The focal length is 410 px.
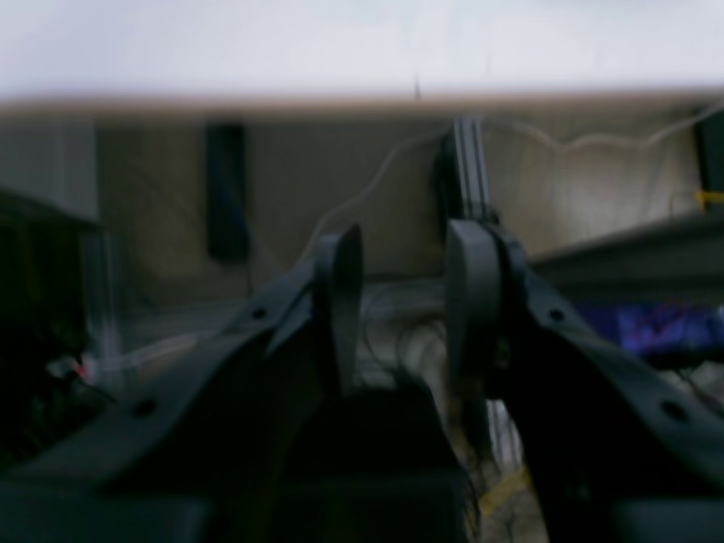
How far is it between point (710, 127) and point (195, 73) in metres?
0.875

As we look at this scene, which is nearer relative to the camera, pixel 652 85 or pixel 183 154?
pixel 652 85

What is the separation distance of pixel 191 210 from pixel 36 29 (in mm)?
527

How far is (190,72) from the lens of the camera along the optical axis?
0.205 m

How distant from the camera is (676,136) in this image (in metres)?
0.684

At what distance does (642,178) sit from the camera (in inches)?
27.17

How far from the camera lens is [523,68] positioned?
7.40 inches

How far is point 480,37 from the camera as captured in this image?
0.191 meters

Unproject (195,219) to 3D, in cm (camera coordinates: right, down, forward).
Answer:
(-27.2, -8.7, 72.1)

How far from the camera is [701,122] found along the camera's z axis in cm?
67.3

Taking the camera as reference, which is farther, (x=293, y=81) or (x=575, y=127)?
(x=575, y=127)

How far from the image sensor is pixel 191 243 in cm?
72.0

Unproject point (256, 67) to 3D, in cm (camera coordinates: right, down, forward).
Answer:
(-4.9, -9.6, 20.2)

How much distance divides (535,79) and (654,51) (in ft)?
0.207

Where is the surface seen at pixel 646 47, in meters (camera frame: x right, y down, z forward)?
(0.140, -0.111, 0.185)

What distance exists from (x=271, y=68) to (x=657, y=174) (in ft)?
2.501

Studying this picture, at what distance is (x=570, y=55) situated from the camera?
0.187 m

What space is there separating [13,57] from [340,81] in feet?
0.506

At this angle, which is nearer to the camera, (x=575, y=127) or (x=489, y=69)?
(x=489, y=69)

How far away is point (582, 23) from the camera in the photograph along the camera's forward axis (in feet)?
0.618

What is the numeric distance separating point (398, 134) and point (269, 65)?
514mm
